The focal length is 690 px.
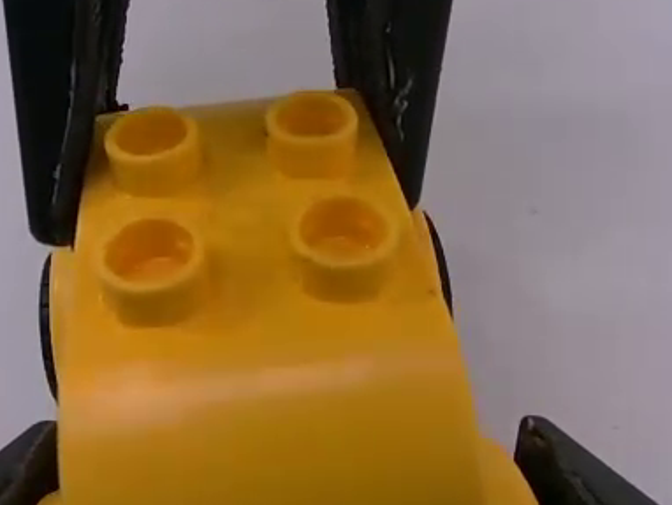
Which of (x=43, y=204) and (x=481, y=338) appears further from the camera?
(x=481, y=338)

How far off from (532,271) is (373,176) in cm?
7.6

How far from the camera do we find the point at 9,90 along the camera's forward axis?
7.11 inches

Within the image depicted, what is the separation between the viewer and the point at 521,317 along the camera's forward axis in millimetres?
132

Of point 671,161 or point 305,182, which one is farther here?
point 671,161

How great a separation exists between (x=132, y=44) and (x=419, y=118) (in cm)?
14.4

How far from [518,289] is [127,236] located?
0.297 feet

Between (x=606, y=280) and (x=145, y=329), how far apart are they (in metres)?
0.104

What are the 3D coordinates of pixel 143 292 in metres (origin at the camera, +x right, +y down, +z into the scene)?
(-0.017, 0.004, 0.061)

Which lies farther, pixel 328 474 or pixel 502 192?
pixel 502 192

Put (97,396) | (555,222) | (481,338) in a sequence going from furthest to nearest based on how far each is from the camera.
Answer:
1. (555,222)
2. (481,338)
3. (97,396)

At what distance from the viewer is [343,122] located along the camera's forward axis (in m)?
0.076

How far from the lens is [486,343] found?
0.128m

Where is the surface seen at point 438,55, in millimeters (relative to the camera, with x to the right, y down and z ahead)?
(12, -22, 78)

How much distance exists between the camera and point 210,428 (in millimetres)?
58

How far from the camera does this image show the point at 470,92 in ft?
0.597

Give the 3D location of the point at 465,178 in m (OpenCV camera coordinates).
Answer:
(0.029, -0.017, 0.159)

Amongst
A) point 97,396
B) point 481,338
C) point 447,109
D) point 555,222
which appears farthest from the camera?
point 447,109

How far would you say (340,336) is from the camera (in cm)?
6.2

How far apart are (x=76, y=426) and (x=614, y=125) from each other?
0.154 metres

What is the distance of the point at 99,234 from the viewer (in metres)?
0.068

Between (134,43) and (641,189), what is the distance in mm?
142

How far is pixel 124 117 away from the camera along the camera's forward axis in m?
0.074
